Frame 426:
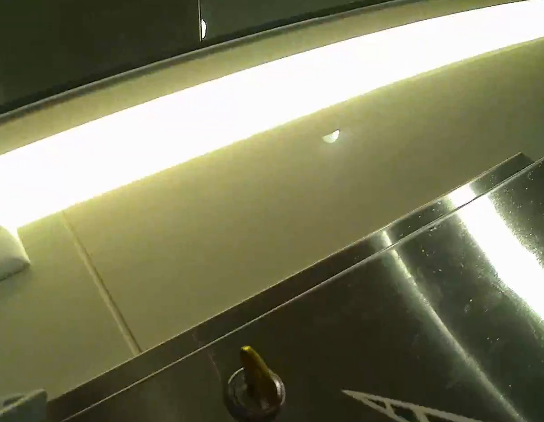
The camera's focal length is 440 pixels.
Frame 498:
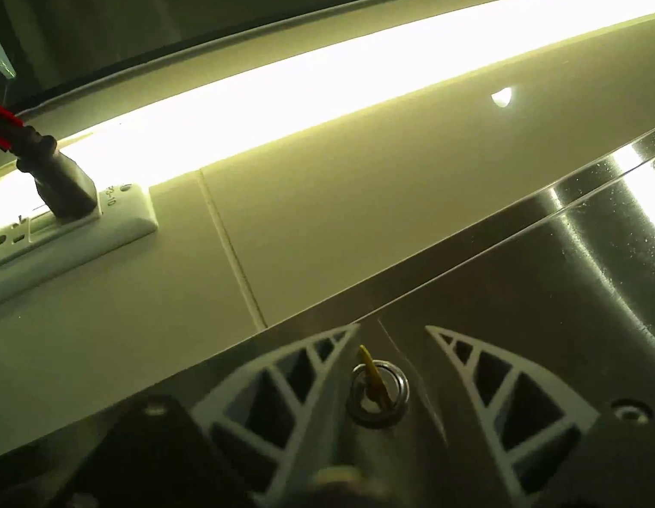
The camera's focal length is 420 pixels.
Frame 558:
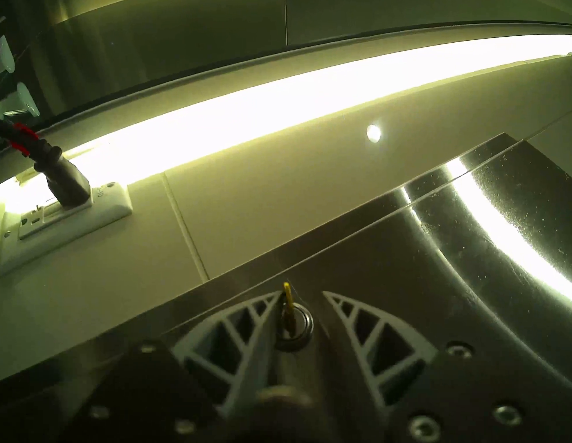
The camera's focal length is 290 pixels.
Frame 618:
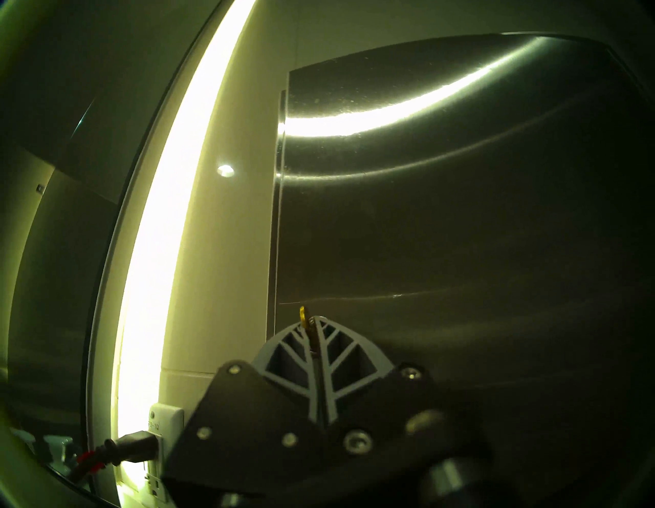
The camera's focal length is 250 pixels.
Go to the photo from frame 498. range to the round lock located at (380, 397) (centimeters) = 14.0
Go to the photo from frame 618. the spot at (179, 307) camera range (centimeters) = 23.1
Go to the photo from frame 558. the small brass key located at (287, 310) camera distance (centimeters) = 12.3
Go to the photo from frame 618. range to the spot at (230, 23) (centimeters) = 45.7
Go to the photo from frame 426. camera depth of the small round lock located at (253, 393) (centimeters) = 18.5
